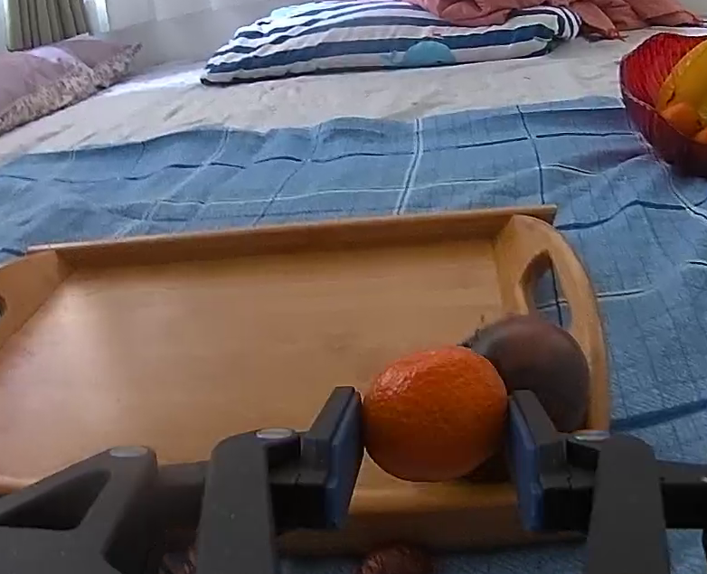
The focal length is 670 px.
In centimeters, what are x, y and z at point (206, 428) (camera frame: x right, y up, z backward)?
(-6.4, -6.2, -28.5)

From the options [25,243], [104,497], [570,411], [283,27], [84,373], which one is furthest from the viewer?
[283,27]

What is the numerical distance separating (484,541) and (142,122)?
0.968 metres

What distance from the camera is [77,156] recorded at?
768 millimetres

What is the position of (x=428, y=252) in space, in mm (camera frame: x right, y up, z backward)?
(46, 21, -413)

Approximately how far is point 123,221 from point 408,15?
834 mm

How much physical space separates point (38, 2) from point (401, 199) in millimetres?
1560

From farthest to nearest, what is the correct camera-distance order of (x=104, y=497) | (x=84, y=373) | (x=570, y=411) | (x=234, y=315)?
1. (x=234, y=315)
2. (x=84, y=373)
3. (x=570, y=411)
4. (x=104, y=497)

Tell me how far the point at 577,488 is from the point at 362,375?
0.711 feet

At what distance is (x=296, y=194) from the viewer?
0.554 metres

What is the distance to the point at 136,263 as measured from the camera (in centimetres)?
45.8

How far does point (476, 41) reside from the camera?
1.107 meters

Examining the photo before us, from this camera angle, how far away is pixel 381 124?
0.710 m

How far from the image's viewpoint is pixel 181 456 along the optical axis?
270 mm

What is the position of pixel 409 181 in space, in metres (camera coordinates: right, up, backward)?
(0.046, 0.088, -0.554)

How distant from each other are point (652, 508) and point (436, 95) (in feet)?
2.869

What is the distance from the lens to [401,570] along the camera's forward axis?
19.4 cm

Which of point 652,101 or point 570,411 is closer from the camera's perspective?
point 570,411

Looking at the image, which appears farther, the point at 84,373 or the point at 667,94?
the point at 667,94

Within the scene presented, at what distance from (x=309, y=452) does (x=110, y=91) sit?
163.4cm

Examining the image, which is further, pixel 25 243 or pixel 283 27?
pixel 283 27

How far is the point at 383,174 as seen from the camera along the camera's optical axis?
1.875 feet

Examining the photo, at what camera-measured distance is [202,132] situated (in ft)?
2.397
